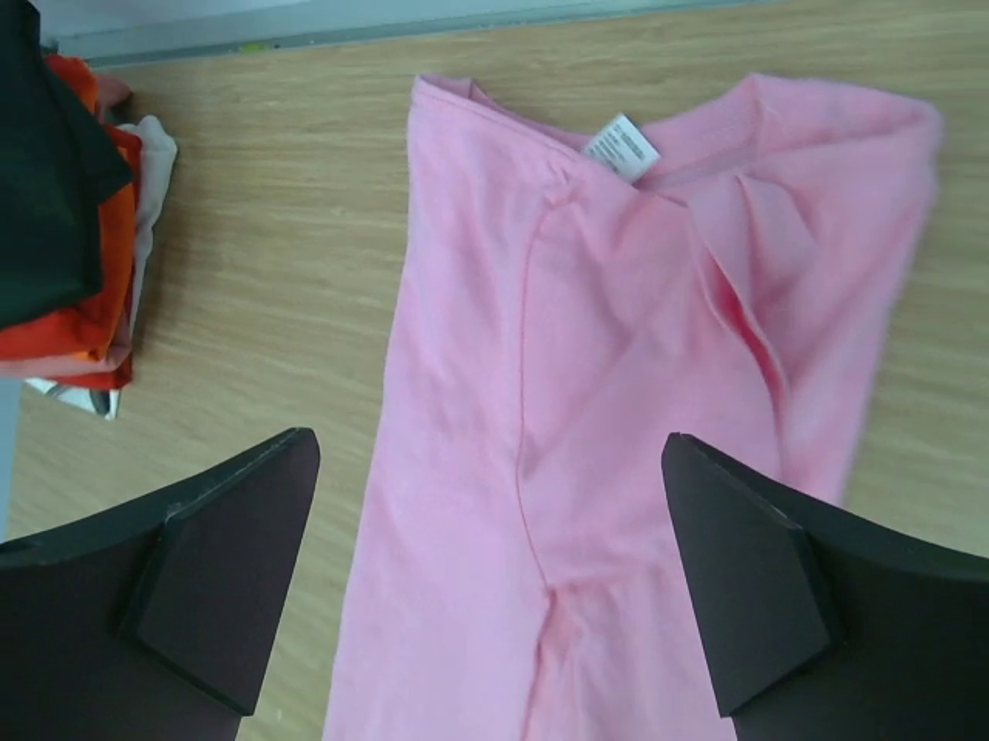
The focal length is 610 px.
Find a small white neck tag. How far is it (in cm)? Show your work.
Location: (621, 147)
Opposite edges: (608, 166), (642, 132)
Size in the image = √((642 - 608)² + (166 - 132)²) = 48 px
Physical size ≈ 2.1 cm
Distance from the camera = focal length · physical size / size in the image = 610 · 2.1 / 48 = 26.7 cm
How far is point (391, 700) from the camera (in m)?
0.34
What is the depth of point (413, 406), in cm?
33.8
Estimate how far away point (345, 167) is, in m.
0.37
